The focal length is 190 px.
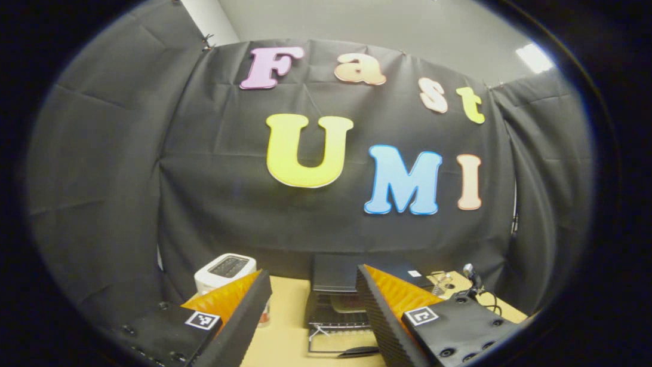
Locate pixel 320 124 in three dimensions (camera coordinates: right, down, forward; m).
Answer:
(-0.017, -0.274, 0.752)

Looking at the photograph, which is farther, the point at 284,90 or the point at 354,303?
the point at 284,90

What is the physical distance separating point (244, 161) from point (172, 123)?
47.7 centimetres

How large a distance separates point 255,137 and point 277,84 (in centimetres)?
32.1

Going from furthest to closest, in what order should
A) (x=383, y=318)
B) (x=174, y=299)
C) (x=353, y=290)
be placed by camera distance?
(x=174, y=299), (x=353, y=290), (x=383, y=318)

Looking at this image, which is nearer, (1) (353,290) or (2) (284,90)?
(1) (353,290)

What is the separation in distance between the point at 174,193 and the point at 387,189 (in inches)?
36.60

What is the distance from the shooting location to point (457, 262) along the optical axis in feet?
2.536

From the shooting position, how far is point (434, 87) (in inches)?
32.02

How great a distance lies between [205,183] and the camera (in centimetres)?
68.0

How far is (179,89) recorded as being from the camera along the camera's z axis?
2.104ft

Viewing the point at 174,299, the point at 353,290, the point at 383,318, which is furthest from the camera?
the point at 174,299

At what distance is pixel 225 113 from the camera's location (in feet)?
2.350

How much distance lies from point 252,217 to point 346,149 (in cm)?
48.1

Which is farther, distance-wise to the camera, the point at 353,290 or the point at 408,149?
the point at 408,149

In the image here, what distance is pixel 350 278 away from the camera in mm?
446

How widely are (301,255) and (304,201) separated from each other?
9.93 inches

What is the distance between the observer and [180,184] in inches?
26.06

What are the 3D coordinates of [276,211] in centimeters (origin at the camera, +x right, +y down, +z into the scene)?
(-18.8, 12.4, 70.8)

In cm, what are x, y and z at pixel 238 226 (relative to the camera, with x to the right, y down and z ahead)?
(-34.7, 19.9, 69.0)

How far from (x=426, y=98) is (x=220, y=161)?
104.1 cm

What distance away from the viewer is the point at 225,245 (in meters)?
0.688

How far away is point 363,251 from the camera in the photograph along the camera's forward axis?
0.736 metres
